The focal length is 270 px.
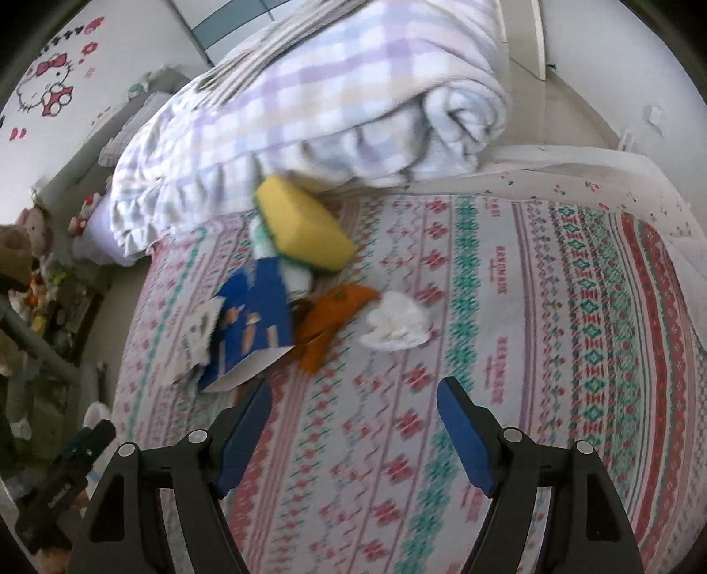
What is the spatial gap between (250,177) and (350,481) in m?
0.25

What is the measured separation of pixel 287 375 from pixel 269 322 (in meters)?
0.05

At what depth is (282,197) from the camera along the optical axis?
0.18 meters

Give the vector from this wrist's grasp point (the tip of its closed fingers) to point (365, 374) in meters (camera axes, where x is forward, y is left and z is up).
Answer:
(0.041, -0.005, -0.004)

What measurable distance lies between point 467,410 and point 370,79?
19.5 centimetres

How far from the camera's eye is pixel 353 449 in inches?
5.91

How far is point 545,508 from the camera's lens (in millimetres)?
95

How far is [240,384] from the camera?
19.4 centimetres

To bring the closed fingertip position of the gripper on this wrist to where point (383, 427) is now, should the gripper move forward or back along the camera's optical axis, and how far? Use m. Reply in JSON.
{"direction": "forward", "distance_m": 0.022}

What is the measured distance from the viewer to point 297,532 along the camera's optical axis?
0.13 metres

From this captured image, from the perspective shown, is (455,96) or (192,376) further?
(192,376)

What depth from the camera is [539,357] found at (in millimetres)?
137

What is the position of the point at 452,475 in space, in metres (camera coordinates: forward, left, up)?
(0.126, -0.054, -0.092)

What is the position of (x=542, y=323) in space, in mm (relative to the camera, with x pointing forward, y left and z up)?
(144, -119, -8)

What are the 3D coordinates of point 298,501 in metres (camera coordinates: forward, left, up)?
(0.142, 0.037, -0.123)

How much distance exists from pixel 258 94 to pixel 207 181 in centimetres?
10.7

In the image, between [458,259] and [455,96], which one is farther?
[458,259]

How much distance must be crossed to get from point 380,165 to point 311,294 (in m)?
0.12

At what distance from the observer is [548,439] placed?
0.11 metres

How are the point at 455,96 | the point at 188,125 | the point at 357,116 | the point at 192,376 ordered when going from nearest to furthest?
the point at 455,96 < the point at 357,116 < the point at 192,376 < the point at 188,125

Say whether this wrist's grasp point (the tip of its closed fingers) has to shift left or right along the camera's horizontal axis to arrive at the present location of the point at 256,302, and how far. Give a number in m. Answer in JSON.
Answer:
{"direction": "left", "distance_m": 0.063}

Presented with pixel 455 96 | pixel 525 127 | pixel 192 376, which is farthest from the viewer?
pixel 525 127

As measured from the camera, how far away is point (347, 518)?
0.13m

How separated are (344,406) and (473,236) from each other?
15.3cm

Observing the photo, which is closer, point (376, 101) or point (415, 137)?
point (376, 101)

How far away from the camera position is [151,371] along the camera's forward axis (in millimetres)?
237

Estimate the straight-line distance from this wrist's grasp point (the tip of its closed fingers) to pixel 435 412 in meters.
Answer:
0.05
